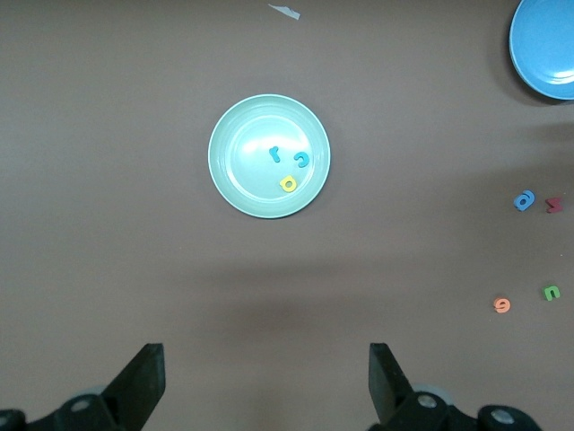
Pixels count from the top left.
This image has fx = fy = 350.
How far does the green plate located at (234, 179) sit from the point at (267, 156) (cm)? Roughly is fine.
Approximately 7 centimetres.
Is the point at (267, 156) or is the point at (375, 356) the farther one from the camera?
The point at (267, 156).
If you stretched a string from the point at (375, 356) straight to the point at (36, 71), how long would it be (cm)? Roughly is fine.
Approximately 70 centimetres.
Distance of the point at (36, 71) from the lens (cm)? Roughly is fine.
Approximately 57 centimetres.
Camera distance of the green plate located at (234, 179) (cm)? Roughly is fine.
Approximately 58 centimetres.
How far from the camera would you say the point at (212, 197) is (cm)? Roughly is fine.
Approximately 59 centimetres.
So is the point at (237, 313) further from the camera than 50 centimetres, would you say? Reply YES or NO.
YES.
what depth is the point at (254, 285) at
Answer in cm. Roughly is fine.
Approximately 61 centimetres.
